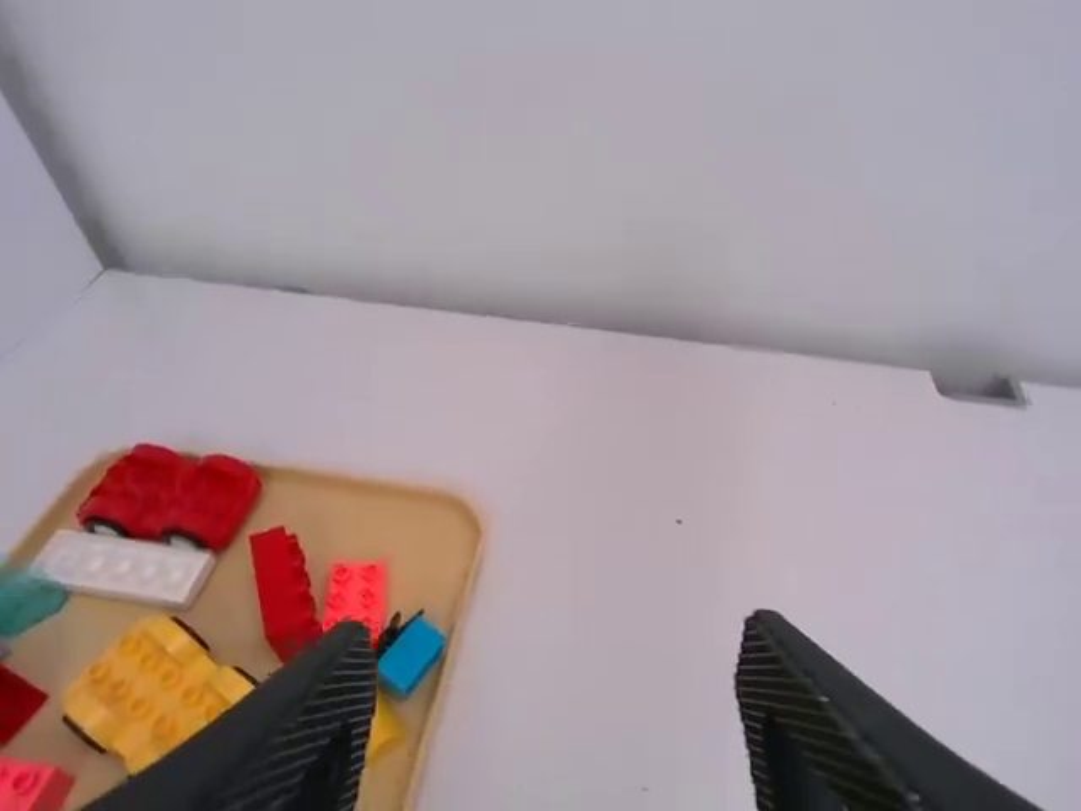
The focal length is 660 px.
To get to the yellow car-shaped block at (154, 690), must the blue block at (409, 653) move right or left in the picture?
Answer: Left.
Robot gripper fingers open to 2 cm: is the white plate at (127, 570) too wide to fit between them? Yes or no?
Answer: Yes.
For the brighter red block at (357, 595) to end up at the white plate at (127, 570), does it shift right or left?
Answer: Left.
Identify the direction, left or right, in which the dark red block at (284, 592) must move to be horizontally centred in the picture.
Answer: Right.
